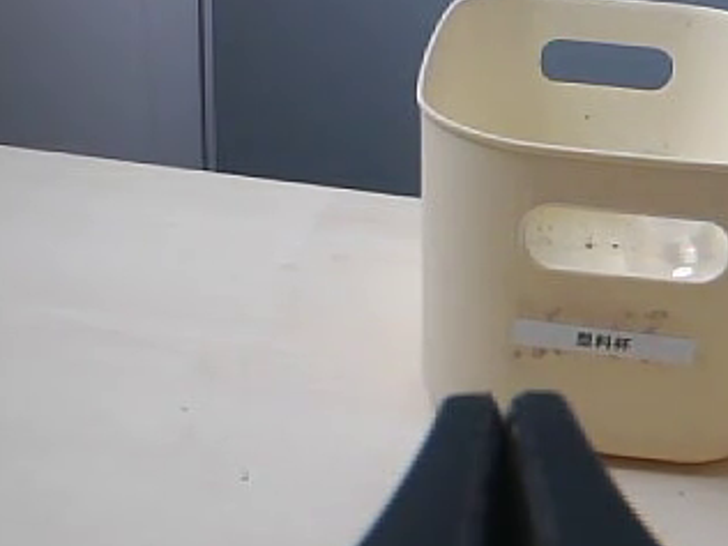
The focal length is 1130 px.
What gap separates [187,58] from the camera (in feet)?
3.905

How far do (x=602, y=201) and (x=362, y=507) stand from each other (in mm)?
157

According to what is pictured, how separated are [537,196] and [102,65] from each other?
0.893 meters

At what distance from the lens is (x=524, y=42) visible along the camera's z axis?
65.2 cm

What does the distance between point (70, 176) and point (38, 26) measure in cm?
53.0

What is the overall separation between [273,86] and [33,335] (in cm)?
63.7

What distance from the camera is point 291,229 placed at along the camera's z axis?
69.5 centimetres

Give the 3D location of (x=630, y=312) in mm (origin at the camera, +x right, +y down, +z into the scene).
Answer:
(105, 16, 443)

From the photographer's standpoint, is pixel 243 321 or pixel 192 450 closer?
pixel 192 450

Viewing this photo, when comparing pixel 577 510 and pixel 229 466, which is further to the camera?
pixel 229 466

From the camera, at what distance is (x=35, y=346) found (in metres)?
0.570

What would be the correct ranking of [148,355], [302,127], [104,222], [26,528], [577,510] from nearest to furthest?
[577,510], [26,528], [148,355], [104,222], [302,127]

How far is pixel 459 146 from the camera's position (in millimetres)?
428

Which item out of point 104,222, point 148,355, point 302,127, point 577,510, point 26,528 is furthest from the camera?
point 302,127

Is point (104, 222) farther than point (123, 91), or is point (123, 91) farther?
point (123, 91)

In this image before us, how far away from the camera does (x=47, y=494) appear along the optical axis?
18.60 inches

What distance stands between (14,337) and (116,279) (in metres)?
0.071

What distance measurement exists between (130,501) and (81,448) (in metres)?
0.043

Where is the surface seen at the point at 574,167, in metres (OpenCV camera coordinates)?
(0.077, -0.039, 0.410)

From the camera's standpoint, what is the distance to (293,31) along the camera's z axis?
3.716 ft

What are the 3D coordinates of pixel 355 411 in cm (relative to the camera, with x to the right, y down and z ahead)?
(-0.3, 6.2, 52.7)

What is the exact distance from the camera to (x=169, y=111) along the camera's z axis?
1.228m

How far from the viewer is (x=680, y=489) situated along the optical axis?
0.479 metres
